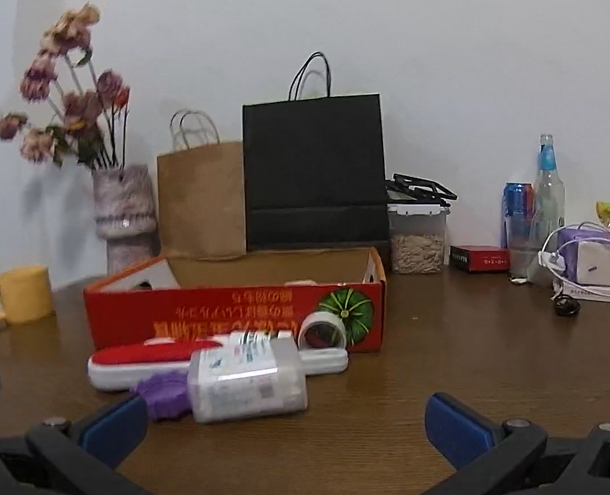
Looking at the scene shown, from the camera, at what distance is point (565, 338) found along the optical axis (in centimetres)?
40.4

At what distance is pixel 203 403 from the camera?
28.2 centimetres

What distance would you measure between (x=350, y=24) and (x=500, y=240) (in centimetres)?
54.5

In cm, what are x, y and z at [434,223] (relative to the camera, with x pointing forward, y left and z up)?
(74.5, -23.3, 4.7)

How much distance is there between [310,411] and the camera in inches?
12.08

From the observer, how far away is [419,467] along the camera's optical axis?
0.230 m

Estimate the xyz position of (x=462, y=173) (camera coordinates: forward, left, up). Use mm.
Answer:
(818, -319, 154)

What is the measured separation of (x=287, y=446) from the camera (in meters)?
0.263

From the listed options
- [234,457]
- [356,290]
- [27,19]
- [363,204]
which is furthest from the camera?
[27,19]

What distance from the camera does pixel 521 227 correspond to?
2.302 ft

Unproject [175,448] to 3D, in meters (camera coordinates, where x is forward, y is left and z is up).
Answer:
(0.259, 0.089, -0.137)

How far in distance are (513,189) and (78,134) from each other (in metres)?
0.851

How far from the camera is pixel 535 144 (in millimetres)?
780

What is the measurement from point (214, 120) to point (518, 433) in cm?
88.7

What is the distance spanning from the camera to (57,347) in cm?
46.1

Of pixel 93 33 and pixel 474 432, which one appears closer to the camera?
pixel 474 432

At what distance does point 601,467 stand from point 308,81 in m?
0.860

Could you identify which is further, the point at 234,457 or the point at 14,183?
the point at 14,183

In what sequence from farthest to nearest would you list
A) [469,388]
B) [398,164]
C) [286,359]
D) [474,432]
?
[398,164] → [469,388] → [286,359] → [474,432]

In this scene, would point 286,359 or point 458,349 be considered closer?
point 286,359

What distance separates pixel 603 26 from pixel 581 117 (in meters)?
0.255

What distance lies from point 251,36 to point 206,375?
0.775 metres

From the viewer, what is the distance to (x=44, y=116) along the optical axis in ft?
3.050
